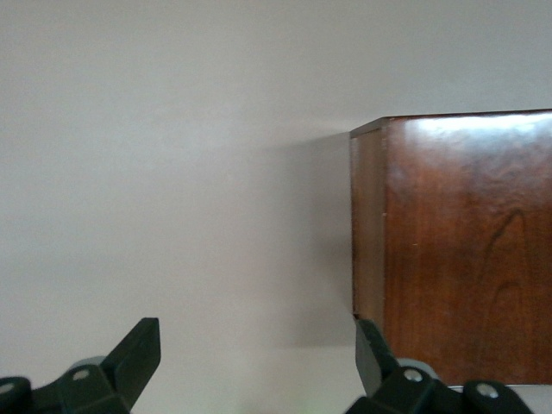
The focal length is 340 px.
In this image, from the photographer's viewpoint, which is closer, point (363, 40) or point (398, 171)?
point (398, 171)

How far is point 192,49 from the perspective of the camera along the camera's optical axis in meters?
0.57

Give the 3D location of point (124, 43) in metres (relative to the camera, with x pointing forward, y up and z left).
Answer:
(0.573, 0.289, 0.266)

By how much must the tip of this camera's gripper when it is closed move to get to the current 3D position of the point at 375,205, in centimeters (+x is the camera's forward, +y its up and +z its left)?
(27.1, 6.9, -13.6)

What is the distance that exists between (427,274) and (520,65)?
16.90 inches

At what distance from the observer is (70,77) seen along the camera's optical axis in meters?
0.58

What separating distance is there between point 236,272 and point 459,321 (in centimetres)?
37.4

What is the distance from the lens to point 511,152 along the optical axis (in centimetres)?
38.0

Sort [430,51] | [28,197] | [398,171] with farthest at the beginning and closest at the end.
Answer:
[28,197], [430,51], [398,171]

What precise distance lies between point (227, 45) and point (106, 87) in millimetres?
226

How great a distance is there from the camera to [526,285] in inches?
15.83

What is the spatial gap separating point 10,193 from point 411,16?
78.3 centimetres

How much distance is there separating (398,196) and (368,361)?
0.29 meters

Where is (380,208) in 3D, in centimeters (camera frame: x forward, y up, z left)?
(41.1, 0.3, -12.5)

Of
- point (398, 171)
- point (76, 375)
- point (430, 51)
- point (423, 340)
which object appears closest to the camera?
point (76, 375)

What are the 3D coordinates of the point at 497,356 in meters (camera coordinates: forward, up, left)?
(0.417, -0.184, -0.275)

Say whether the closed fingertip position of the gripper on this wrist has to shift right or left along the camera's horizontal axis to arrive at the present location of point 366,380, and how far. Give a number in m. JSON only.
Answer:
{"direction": "right", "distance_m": 0.045}

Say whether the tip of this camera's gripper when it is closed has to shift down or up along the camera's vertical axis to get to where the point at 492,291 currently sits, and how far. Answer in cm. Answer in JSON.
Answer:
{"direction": "down", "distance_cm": 3.6}

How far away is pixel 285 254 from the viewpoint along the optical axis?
2.042 feet

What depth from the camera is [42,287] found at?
0.64 metres

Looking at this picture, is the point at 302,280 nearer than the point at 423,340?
No

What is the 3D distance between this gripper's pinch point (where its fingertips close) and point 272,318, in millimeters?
500

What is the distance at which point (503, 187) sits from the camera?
0.39m

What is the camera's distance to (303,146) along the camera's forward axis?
59.2cm

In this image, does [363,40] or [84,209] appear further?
[84,209]

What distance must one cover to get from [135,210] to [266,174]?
9.88 inches

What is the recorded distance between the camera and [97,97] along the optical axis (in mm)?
588
